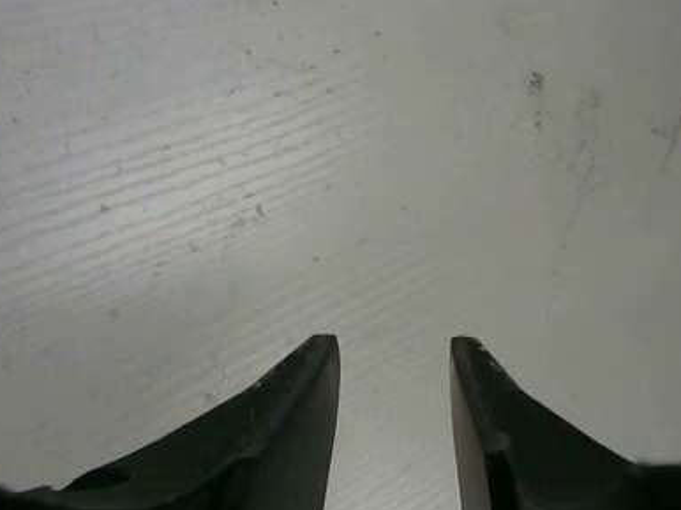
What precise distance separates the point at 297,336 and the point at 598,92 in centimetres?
17.1

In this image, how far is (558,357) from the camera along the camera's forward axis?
0.252m

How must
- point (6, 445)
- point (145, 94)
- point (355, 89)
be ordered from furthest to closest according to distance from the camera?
1. point (355, 89)
2. point (145, 94)
3. point (6, 445)

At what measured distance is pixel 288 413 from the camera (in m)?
0.111

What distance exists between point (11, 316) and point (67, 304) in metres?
0.013

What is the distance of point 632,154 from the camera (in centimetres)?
28.8

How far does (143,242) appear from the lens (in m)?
0.198

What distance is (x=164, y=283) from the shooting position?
0.199m

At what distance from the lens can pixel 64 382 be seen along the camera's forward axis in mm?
183

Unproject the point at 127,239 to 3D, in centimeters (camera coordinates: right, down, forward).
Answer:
(-5.8, -0.4, 19.7)

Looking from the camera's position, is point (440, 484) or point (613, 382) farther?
point (613, 382)

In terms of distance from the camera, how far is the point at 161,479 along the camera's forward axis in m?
0.076

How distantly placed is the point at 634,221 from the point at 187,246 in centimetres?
18.5

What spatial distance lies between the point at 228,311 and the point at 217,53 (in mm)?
79

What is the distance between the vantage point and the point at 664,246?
286 mm

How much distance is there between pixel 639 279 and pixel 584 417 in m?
0.066

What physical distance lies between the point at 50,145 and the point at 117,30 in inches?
1.57

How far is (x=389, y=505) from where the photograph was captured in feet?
0.700

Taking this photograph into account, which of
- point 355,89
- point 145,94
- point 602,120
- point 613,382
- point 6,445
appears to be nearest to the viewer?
point 6,445

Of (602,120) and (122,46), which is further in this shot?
(602,120)

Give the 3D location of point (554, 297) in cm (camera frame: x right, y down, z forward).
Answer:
(8.2, 1.6, 25.6)

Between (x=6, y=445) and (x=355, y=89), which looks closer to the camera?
(x=6, y=445)

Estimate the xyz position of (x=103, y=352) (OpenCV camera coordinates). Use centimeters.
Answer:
(-6.2, 2.6, 18.9)
